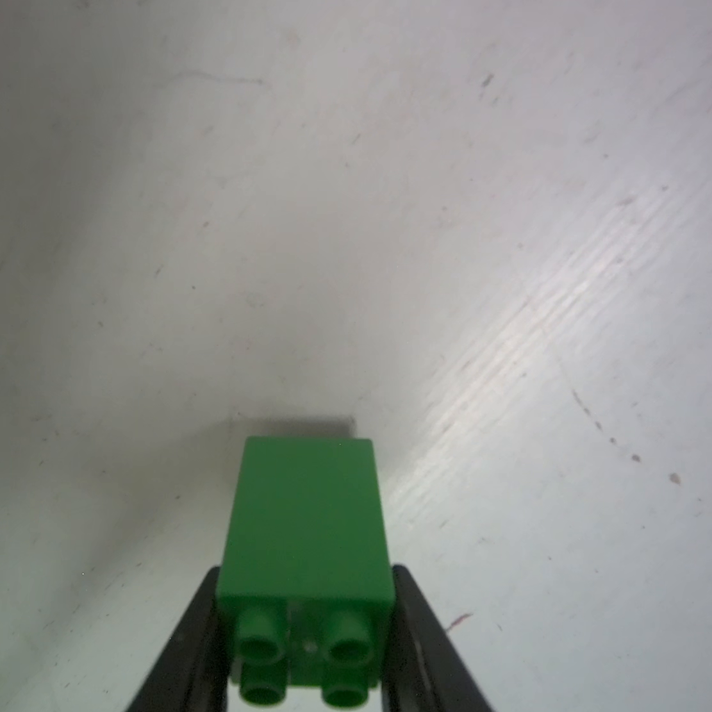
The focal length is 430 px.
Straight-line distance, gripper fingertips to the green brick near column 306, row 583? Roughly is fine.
2 cm
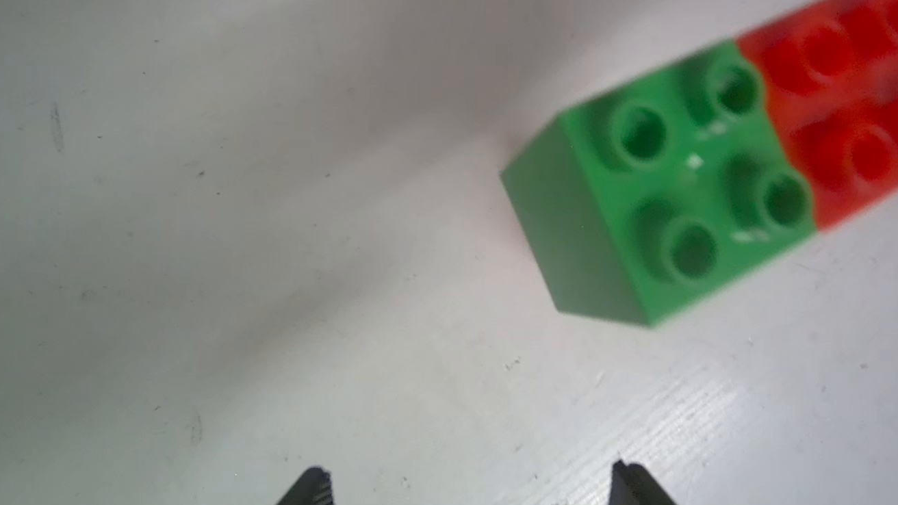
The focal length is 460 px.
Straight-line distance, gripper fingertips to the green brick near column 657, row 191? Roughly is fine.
7 cm
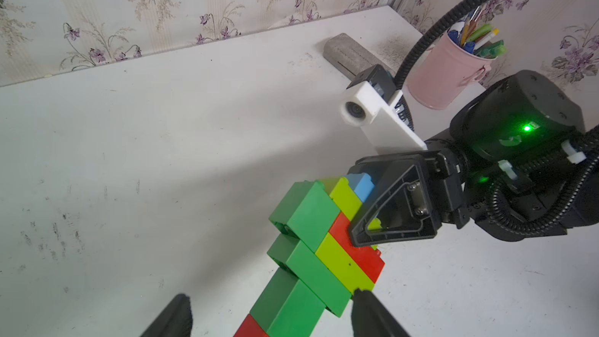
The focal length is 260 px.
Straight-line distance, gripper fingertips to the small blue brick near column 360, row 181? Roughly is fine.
13 cm
